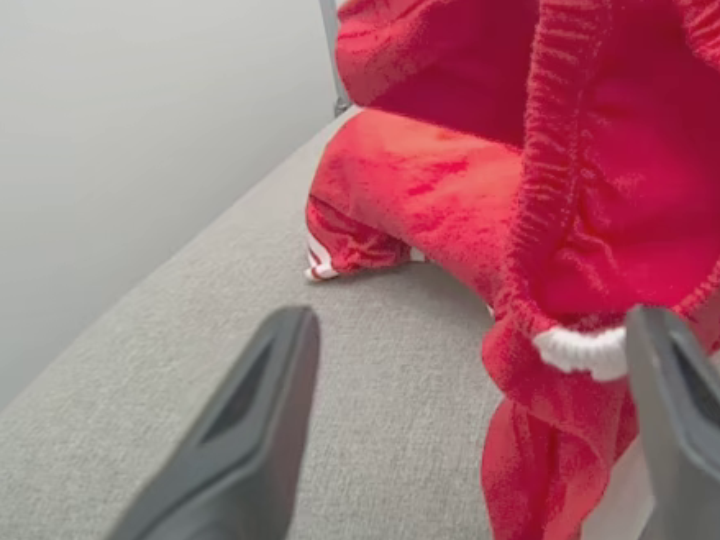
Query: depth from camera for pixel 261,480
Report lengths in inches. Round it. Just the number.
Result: 3
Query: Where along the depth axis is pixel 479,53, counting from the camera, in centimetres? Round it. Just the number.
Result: 20
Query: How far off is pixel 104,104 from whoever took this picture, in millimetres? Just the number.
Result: 919
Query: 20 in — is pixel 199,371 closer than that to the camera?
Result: Yes
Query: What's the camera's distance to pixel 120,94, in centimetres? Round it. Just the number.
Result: 94
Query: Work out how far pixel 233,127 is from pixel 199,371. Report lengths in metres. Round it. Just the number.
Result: 0.80
